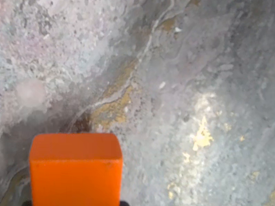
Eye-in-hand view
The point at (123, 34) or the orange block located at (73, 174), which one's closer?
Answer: the orange block located at (73, 174)
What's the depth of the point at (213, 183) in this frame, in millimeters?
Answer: 115 mm
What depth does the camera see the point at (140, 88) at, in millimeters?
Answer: 98 mm
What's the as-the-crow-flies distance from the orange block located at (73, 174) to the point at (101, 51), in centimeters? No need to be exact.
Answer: 4 cm
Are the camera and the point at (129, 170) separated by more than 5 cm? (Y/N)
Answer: Y
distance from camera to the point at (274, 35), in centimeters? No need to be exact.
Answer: 11 cm
